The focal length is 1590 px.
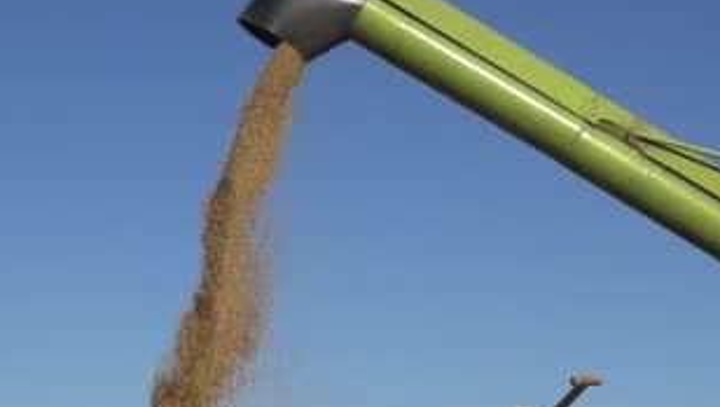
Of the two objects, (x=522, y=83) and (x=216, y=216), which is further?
(x=216, y=216)

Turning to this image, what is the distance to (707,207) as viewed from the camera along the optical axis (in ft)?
25.1

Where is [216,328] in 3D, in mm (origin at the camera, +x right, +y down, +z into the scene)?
(-835, 729, 9330)

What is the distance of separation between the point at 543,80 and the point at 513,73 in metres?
0.16

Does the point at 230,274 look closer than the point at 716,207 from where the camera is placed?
No

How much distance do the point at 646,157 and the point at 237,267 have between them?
285 centimetres

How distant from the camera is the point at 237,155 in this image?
30.7ft

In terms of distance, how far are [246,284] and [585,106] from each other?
105 inches

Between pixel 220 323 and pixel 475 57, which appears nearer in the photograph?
pixel 475 57

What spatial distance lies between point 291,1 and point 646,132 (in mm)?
1874

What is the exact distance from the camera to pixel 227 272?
944 centimetres

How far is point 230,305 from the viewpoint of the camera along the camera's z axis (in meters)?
9.45

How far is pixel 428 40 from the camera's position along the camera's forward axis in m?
7.87

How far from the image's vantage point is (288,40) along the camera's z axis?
26.0ft

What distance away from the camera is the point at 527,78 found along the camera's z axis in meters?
7.84

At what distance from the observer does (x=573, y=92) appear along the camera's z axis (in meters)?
7.85

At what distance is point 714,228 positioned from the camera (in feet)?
25.0

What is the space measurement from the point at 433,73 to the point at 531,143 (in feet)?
1.96

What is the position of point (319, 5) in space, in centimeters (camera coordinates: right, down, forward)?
(-20, -98, 789)

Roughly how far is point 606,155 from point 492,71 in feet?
2.30

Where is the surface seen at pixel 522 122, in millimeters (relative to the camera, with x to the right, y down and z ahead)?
(800, -398, 7792)
